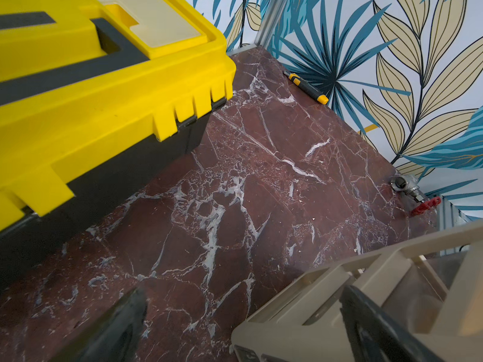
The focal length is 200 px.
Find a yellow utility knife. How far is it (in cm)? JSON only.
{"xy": [306, 88], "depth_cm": 60.6}
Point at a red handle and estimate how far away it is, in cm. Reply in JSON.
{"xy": [426, 206], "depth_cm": 50.4}
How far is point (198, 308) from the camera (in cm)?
25.6
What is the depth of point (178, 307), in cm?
24.9
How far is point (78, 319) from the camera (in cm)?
21.1
